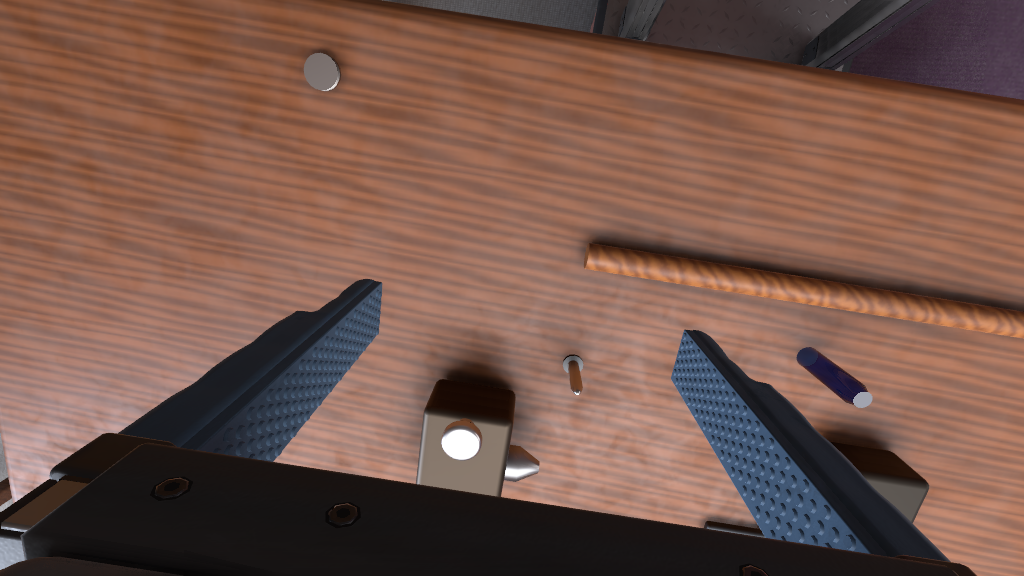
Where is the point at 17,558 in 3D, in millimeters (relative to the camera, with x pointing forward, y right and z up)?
(70, -72, -39)

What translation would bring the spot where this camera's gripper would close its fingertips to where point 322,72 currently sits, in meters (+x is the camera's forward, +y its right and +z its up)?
(0.236, -0.182, 0.217)

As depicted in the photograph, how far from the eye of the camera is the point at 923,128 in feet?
1.44

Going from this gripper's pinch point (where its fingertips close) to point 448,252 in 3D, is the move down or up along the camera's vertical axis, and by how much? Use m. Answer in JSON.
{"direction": "up", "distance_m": 0.055}

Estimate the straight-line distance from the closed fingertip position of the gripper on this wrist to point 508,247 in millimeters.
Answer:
287

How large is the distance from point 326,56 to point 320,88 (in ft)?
0.09

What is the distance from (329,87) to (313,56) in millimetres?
29

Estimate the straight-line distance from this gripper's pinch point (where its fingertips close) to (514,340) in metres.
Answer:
0.31

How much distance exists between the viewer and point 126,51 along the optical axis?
0.45 metres

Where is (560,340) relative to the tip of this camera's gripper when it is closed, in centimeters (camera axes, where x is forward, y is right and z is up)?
(30.6, 4.4, -3.8)

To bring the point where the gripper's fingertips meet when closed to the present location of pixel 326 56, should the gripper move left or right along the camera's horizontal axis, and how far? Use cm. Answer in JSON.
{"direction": "left", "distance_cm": 17.7}

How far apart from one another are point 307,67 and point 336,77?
0.091 feet

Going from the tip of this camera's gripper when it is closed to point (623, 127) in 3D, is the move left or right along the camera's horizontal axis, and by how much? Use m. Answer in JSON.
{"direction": "right", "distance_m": 0.097}

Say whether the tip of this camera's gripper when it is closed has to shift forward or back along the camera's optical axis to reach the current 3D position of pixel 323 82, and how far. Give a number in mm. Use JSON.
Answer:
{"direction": "forward", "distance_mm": 238}

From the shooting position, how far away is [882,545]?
9.3 centimetres

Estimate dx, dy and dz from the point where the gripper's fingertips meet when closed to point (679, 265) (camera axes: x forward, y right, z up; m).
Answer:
(0.254, 0.153, 0.040)

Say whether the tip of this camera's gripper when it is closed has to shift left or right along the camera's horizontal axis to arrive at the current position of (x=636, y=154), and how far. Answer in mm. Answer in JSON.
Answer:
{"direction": "right", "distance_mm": 111}

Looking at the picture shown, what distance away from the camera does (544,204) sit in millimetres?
474

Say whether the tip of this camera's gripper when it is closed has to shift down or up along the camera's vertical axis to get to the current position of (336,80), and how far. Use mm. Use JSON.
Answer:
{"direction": "up", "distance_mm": 212}

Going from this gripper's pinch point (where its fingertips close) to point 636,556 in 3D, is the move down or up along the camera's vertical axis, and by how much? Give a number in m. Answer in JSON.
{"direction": "down", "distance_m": 0.019}
